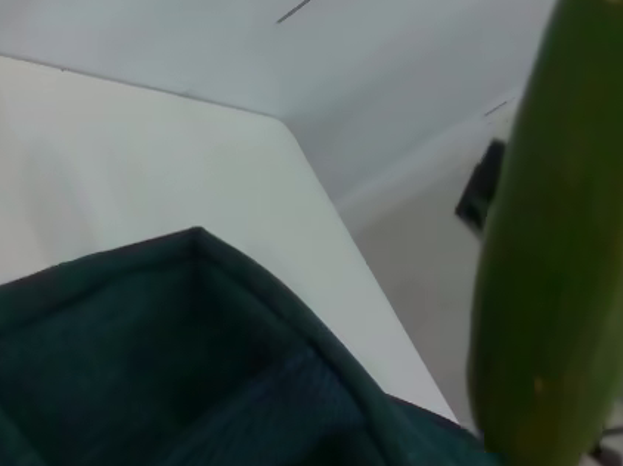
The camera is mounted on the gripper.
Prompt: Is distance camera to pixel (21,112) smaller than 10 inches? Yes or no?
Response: no

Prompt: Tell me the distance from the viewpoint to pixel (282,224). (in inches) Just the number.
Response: 31.1

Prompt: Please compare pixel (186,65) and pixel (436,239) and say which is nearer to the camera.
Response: pixel (186,65)

